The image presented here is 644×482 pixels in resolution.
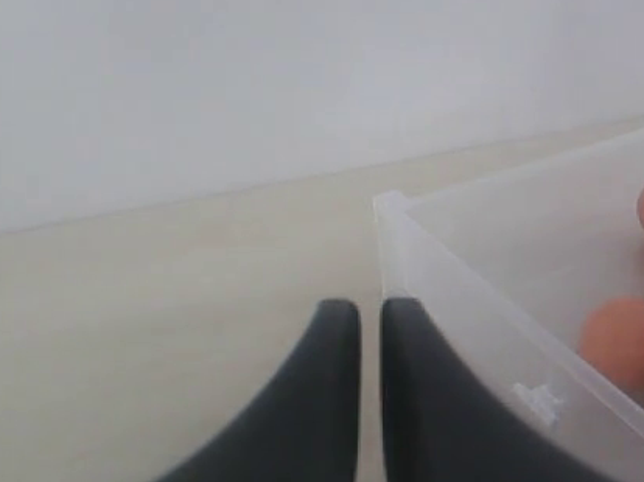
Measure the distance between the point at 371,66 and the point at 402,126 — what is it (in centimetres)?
6.0

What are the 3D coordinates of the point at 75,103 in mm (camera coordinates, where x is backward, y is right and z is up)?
(-571, -180, 102)

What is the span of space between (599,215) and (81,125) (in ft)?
1.23

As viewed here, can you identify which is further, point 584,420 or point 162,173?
point 162,173

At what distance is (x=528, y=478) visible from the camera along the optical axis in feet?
0.23

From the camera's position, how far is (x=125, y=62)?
0.56m

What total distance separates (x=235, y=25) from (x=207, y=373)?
0.26m

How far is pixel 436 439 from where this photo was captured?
77 millimetres

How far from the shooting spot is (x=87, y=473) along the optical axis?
38.3 cm

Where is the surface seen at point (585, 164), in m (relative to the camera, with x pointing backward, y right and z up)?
(-0.433, 0.153, 0.044)

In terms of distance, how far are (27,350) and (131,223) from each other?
156 mm

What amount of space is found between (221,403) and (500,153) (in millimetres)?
334

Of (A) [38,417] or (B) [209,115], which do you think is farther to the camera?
(B) [209,115]

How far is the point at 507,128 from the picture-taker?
2.091 feet

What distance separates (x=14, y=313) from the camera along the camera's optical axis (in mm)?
521

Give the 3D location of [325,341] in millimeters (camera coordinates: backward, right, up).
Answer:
(-105, 1, -13)

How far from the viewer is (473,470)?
0.07 metres

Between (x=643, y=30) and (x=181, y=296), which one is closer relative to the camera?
(x=181, y=296)

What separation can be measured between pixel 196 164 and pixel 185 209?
3.8 cm

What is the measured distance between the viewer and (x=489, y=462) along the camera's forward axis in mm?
72

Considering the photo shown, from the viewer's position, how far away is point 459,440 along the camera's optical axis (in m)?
0.08

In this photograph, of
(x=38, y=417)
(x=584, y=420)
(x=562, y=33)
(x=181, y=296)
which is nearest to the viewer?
(x=584, y=420)

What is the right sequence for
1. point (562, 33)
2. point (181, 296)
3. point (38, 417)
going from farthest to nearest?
point (562, 33)
point (181, 296)
point (38, 417)
